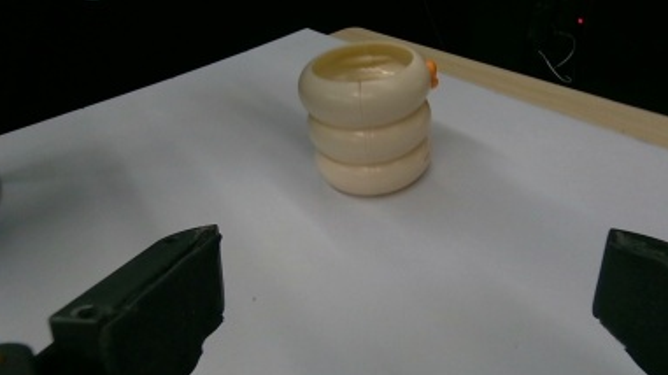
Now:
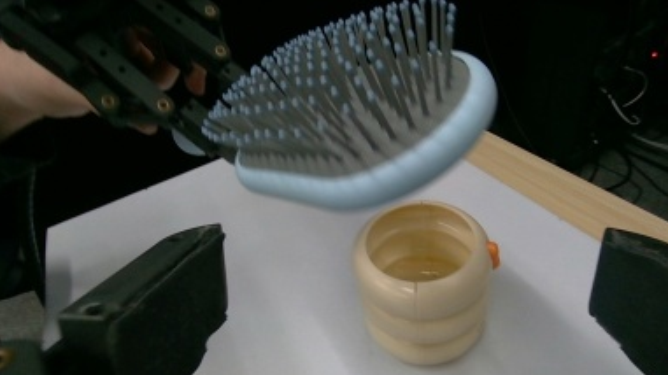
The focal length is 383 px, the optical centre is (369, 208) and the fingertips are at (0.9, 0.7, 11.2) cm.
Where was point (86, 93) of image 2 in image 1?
out of view
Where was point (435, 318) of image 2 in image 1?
[381, 124]
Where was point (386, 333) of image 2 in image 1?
[337, 163]
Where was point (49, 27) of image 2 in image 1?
out of view
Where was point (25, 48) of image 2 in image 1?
out of view
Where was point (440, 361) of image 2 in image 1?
[389, 190]
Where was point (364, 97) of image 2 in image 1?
out of view
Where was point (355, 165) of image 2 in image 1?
out of view
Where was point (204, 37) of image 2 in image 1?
out of view
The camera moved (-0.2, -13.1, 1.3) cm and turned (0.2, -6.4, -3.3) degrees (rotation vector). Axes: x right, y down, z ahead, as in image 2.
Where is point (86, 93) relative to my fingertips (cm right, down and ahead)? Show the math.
Same point in image 1: out of view, so can't triangulate
Estimated depth: about 17.0 cm
Right of the camera: about -12.7 cm
Down from the camera: about -5.2 cm
From the fingertips = (right, down, depth) - fingertips = (-12.7, -5.2, 17.0) - (0.9, 0.7, 11.2) = (-13.6, -5.9, 5.8) cm
Would the fingertips close on that exact spot? no
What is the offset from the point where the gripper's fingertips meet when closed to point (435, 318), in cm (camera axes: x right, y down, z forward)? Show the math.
Same point in image 1: (381, 124)
Lens distortion: small
Without the rotation = (381, 124) rotated by (-0.2, 6.4, 3.3) degrees = (429, 127)
Disparity in y = 127 - 318 = -191 px
Pixels from centre = 127 - 208 = -81 px
Depth = (focal length * move down - pixels from centre * move ahead) / disparity = (383 * (-13.1) - (-81) * 1.3) / (-191) = (-5017.3 - (-105.3)) / (-191) = -4912 / (-191) = 25.7 cm
Right of the camera = (x - centre x) * depth / focal length = (435 - 369) * 25.7 / 383 = 4.4 cm
Down from the camera = (y - centre y) * depth / focal length = (318 - 208) * 25.7 / 383 = 7.4 cm
From the fingertips = (right, down, depth) - fingertips = (4.4, 7.4, 25.7) - (0.9, 0.7, 11.2) = (3.5, 6.7, 14.5) cm
Would the fingertips close on that exact spot? no
